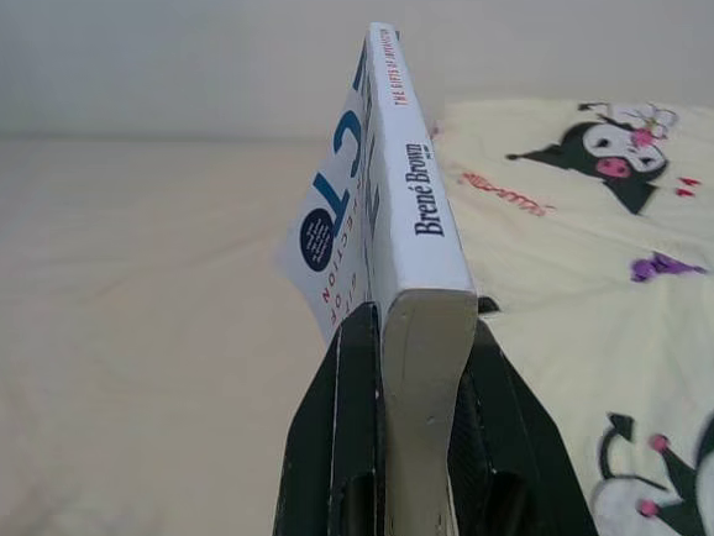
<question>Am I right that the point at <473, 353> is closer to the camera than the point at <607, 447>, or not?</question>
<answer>yes</answer>
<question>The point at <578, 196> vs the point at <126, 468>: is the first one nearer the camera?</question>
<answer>no</answer>
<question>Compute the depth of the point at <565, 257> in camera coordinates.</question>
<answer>approximately 56.4 cm</answer>
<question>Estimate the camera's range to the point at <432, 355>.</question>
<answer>approximately 7.6 cm</answer>
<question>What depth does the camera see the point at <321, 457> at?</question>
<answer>approximately 6.7 cm</answer>
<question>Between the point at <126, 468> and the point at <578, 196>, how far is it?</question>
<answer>approximately 60.8 cm</answer>
